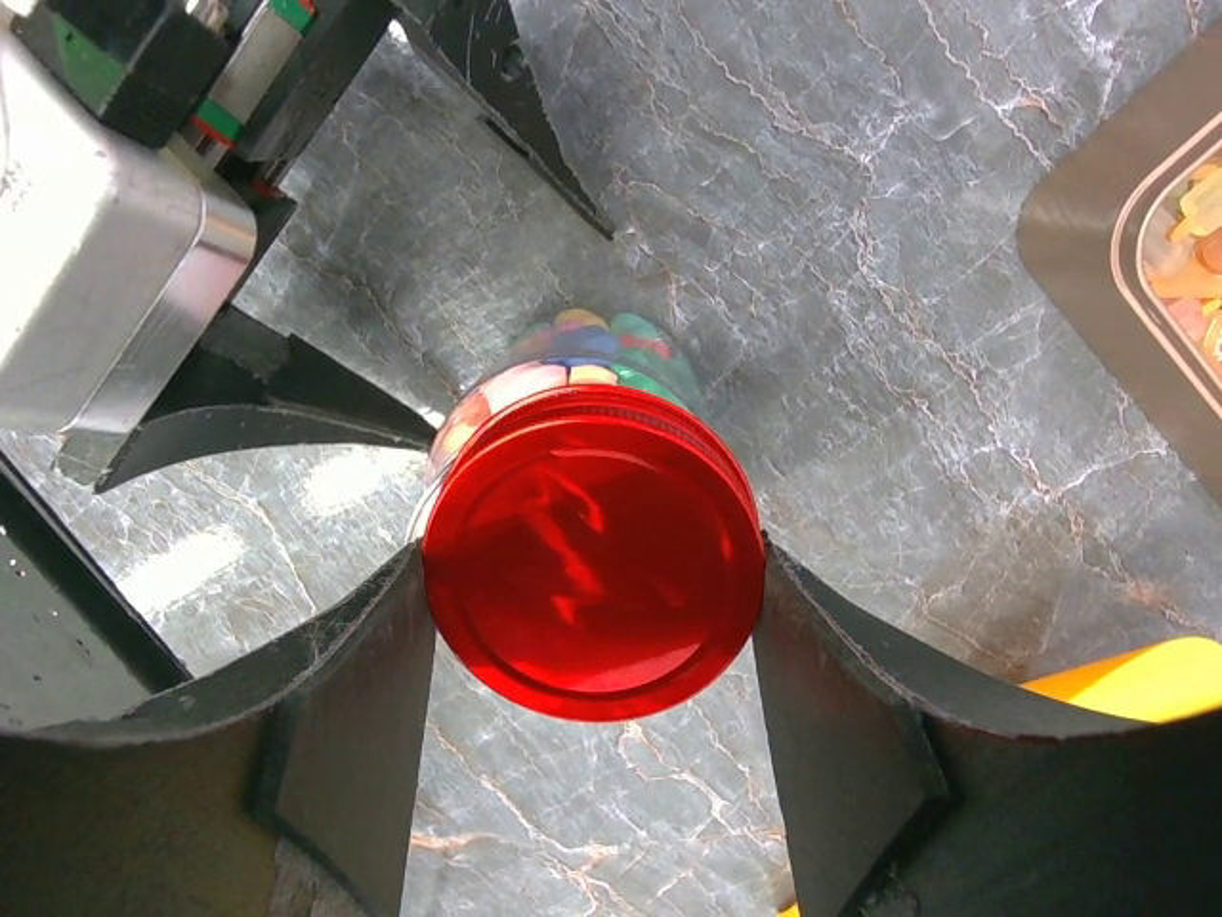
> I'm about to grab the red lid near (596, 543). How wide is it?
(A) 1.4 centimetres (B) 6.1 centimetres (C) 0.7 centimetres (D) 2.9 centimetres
B
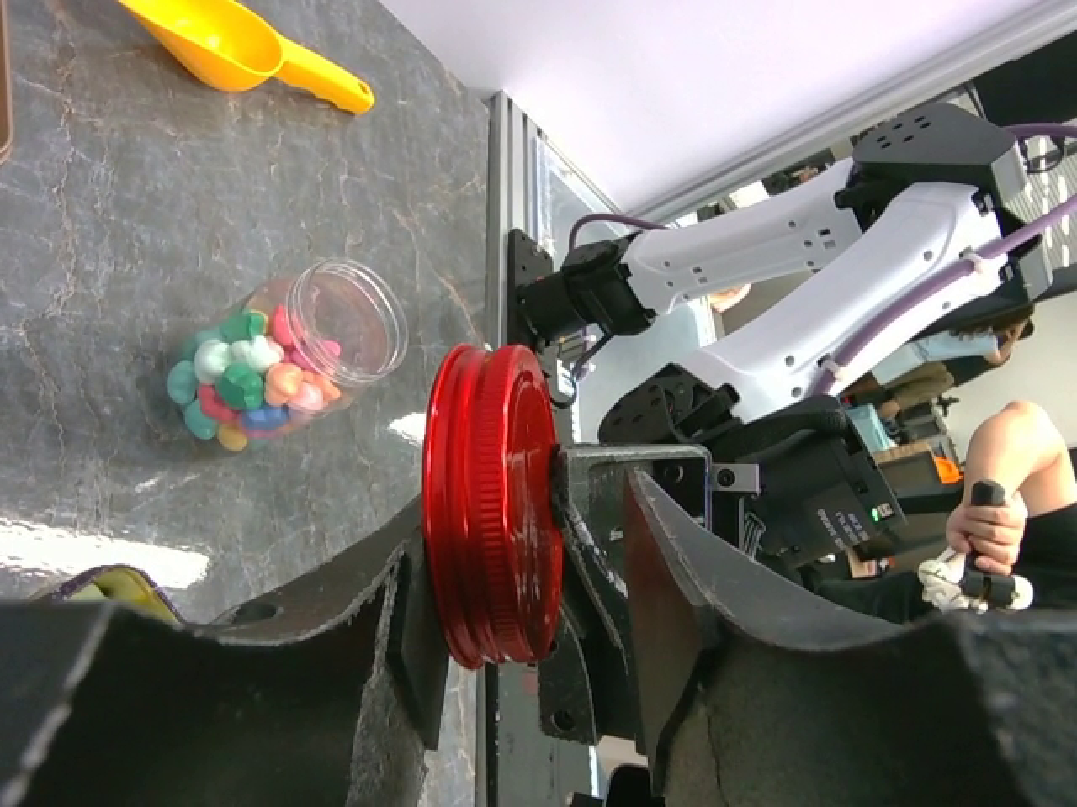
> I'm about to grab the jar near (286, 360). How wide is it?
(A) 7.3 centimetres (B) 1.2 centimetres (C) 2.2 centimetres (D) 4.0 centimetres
A
